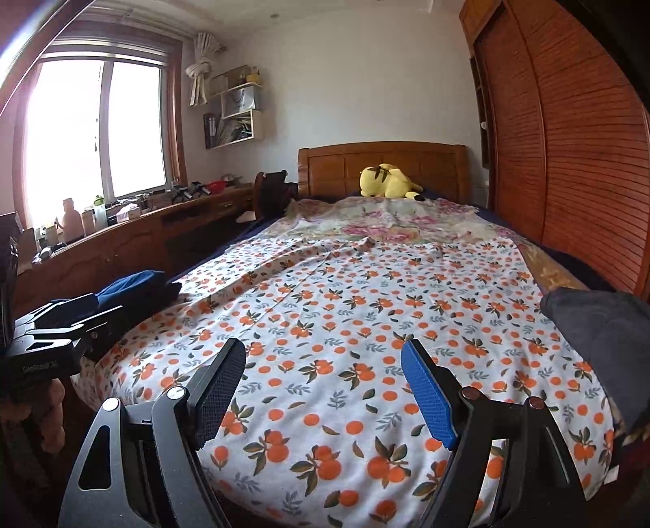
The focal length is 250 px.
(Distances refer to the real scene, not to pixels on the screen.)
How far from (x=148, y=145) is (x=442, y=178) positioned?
2.60 m

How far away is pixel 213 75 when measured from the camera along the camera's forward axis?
1.91 m

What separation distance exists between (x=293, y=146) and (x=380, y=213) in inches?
58.56

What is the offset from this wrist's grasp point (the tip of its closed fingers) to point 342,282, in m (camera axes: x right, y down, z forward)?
(0.037, -0.027, 0.370)

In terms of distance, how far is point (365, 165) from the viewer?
1.99 metres

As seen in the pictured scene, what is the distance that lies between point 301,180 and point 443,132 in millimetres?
1388

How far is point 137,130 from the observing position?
144.7 cm

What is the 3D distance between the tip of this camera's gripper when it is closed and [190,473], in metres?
0.10

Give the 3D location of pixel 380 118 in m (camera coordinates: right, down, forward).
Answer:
(0.502, -1.416, 1.871)

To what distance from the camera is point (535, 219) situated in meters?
0.66

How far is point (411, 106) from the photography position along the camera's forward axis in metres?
1.74

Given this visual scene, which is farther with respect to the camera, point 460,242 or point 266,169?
point 266,169

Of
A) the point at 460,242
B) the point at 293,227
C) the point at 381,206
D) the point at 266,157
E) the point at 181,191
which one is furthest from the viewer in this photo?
the point at 266,157

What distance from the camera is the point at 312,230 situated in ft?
3.24

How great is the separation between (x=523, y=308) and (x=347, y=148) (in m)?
2.06

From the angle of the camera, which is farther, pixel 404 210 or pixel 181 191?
pixel 181 191

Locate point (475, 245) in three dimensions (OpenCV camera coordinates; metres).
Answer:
(0.422, -0.087, 0.599)

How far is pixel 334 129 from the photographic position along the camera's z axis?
6.630 ft

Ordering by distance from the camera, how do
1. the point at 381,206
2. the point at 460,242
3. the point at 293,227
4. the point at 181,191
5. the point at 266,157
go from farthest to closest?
the point at 266,157 → the point at 181,191 → the point at 381,206 → the point at 293,227 → the point at 460,242

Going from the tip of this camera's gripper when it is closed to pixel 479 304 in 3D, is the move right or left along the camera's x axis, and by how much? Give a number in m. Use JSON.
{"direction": "right", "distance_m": 0.262}

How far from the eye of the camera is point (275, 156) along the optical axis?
2.26 meters

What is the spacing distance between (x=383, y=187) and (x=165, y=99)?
222.2cm

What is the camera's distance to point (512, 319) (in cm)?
30.6

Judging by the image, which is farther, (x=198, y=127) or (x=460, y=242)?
(x=198, y=127)

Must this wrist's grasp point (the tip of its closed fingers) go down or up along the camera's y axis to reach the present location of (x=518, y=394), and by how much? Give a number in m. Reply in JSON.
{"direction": "down", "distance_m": 0.089}

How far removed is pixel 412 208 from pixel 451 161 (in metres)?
1.02

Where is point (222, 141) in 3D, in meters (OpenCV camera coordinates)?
(-1.023, -1.375, 2.131)
